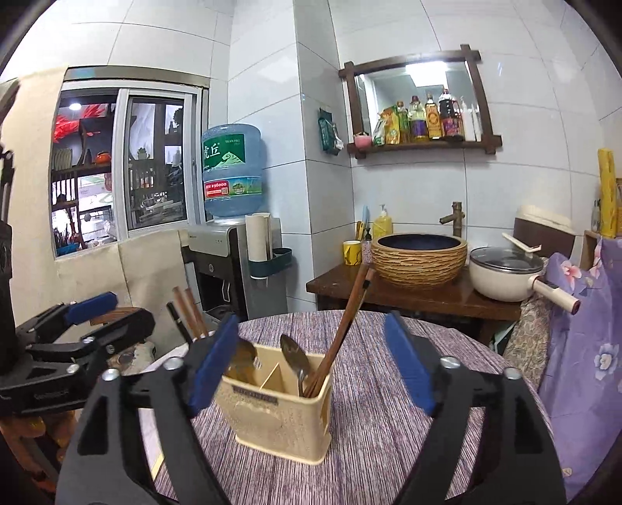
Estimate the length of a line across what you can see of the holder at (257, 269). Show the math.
True size ≈ 19.0 cm
Edge pixels: (249, 273), (292, 252)
Apparent size = √((292 - 249)² + (273 - 252)²) = 48 px
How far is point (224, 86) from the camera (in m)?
1.041
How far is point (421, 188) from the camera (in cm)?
101.7
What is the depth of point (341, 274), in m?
1.007
